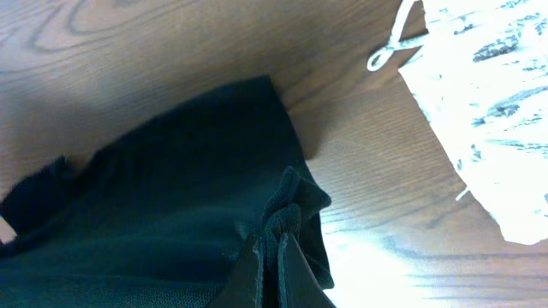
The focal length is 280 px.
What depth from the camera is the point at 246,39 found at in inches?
14.70

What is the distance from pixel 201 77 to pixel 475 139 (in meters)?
0.34

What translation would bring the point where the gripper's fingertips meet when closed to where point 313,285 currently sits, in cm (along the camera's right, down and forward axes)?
(0.9, -0.6, -3.4)

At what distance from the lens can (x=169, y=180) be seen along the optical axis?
0.40 meters

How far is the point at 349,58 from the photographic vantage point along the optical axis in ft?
1.11

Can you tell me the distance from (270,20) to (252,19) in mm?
25

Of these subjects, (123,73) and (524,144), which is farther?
(123,73)

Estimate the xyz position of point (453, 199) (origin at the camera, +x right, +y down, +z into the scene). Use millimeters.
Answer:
(212, 55, 321)

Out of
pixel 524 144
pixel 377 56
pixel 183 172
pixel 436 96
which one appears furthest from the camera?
pixel 183 172

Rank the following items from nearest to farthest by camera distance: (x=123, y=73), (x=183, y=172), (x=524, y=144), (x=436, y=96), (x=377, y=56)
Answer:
(x=524, y=144)
(x=436, y=96)
(x=377, y=56)
(x=183, y=172)
(x=123, y=73)

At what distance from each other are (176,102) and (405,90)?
30.9 cm

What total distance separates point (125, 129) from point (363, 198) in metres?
0.37

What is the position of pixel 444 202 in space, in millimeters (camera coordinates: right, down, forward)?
(204, 59, 324)

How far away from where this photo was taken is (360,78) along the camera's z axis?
0.34 metres

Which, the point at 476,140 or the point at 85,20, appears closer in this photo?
the point at 476,140

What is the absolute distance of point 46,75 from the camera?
1.559 feet

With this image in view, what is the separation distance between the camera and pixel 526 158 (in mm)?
261

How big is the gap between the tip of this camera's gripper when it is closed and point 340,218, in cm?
28.4

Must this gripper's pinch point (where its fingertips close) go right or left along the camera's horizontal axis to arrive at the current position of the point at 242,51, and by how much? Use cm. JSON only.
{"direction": "left", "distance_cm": 3.9}

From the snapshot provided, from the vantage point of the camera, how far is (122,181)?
41.8 cm

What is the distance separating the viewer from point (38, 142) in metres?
0.49

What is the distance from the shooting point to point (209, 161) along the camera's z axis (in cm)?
38.3

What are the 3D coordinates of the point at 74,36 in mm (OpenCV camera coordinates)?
(-322, -191, 452)

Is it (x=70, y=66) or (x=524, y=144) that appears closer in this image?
(x=524, y=144)

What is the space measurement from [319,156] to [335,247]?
0.397 ft

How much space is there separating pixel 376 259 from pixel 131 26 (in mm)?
483

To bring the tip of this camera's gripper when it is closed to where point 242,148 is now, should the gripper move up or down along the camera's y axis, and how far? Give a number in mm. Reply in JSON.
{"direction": "up", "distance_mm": 40}
